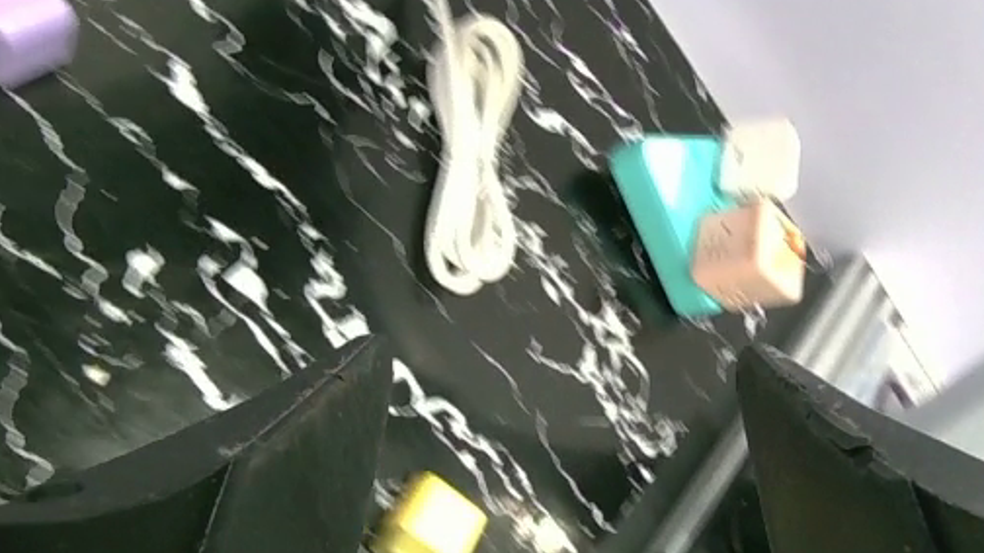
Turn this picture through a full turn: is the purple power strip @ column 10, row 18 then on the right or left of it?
left
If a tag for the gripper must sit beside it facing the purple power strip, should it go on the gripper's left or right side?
left
